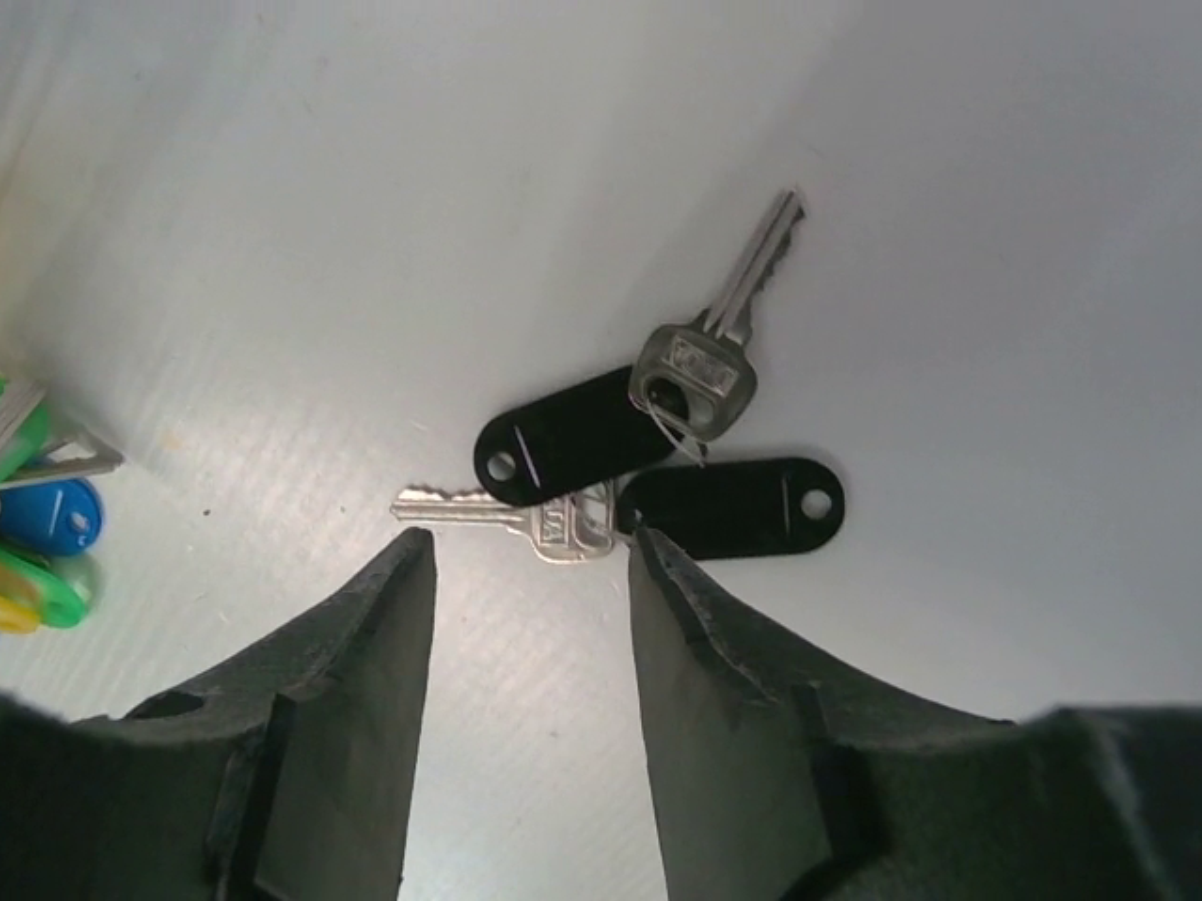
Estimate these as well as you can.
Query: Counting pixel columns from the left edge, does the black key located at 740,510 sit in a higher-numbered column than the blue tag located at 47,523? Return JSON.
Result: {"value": "yes"}
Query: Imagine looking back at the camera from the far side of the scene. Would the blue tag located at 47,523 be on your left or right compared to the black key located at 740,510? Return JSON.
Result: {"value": "right"}
